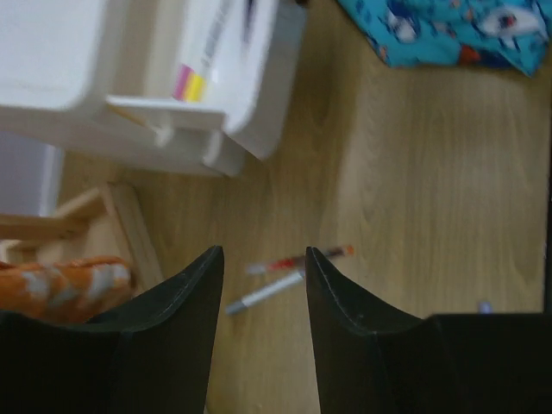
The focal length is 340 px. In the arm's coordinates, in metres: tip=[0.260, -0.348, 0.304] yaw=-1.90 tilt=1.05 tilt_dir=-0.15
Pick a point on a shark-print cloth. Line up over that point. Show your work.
Shark-print cloth: at (495, 34)
Going straight down, the gripper lands at: (344, 258)
Error right in the image: about 0.176 m
Error up in the image: about 0.241 m
Image right, in the arm's axes = (cos(yaw), sin(yaw)) = (cos(-1.90), sin(-1.90)) = (-0.323, -0.946)
Image up, in the arm's axes = (-sin(yaw), cos(yaw)) = (0.946, -0.323)
Move = error right * image right + error up * image up = 0.176 * (-0.323, -0.946) + 0.241 * (0.946, -0.323) = (0.171, -0.244) m
Goal = tip + move = (0.260, -0.348) + (0.171, -0.244) = (0.431, -0.592) m
Length of the move = sqrt(0.171^2 + (-0.244)^2) = 0.298 m
Lined up before moving (within 0.02 m)? 0.298 >= 0.02, so no
